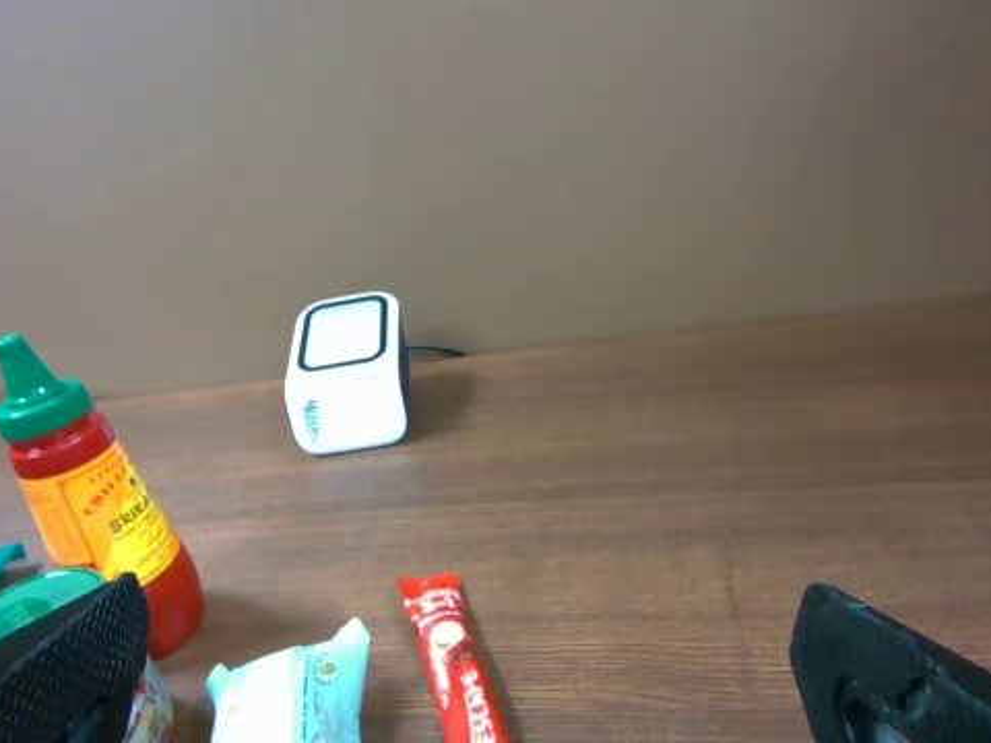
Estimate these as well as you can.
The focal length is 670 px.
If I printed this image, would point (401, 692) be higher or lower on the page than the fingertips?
lower
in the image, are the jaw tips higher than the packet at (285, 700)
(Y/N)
Y
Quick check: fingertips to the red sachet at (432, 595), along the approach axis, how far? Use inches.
7.7 in
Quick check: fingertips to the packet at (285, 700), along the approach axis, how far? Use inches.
4.6 in
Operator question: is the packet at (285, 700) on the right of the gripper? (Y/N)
N
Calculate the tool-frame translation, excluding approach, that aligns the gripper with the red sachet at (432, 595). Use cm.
2.1 cm left; 18.0 cm down
